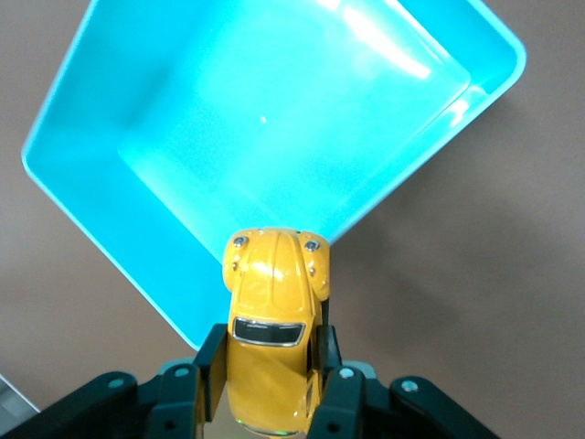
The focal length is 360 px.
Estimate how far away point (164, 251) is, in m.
0.349
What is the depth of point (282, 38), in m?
0.315
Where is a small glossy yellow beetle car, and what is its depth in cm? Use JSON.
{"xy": [272, 339], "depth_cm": 13.6}
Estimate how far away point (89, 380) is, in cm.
54.1
